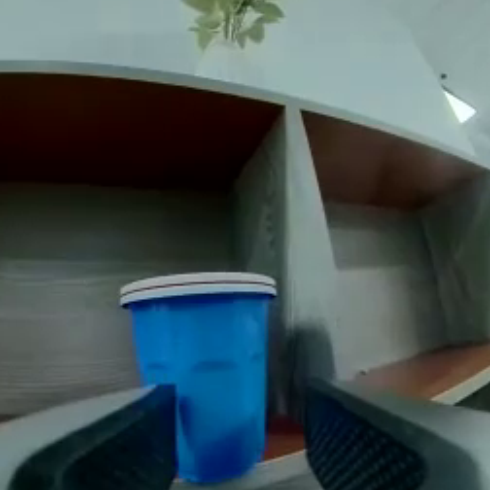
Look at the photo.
Q1. Determine the physical width of the cup.
A1. roughly 5.7 centimetres

